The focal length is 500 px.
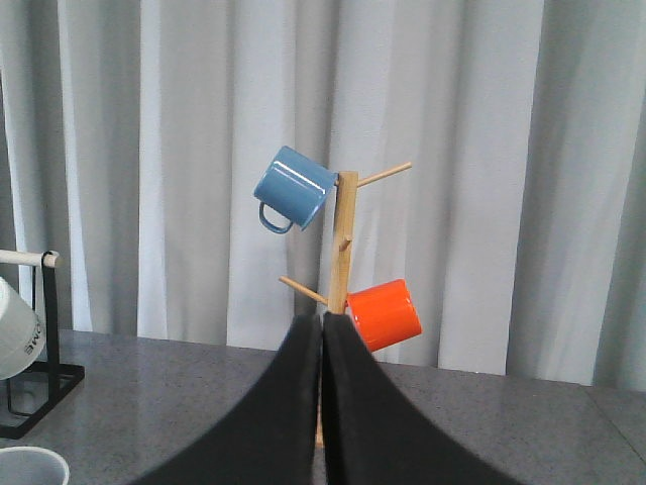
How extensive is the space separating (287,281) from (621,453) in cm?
41.9

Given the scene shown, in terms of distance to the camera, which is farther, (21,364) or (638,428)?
(638,428)

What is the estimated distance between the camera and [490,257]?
67.1 cm

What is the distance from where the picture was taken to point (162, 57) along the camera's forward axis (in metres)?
0.662

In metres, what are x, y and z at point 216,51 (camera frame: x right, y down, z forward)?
(-0.139, -0.242, 0.675)

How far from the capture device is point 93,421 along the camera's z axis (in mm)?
553

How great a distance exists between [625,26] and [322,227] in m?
0.449

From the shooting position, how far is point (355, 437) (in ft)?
0.219

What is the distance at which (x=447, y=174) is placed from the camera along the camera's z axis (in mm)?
676

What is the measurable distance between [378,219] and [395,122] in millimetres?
130

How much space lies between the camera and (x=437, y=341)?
2.388ft

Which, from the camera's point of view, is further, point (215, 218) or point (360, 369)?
point (215, 218)

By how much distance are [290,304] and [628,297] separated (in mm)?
472

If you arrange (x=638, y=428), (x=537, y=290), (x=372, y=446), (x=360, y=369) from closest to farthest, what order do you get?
(x=372, y=446) < (x=360, y=369) < (x=638, y=428) < (x=537, y=290)

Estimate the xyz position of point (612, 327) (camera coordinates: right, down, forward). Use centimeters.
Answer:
(41.4, 13.7, 71.1)

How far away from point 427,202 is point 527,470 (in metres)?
0.340

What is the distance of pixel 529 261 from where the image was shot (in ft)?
2.271

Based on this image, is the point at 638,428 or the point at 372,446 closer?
the point at 372,446

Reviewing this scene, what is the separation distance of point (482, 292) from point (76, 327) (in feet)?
1.987

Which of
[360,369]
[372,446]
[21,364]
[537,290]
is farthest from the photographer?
[537,290]

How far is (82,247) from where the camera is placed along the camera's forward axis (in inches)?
28.63

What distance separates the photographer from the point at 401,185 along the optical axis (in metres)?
0.674

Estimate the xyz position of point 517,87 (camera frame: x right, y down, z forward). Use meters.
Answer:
(0.246, -0.178, 0.624)
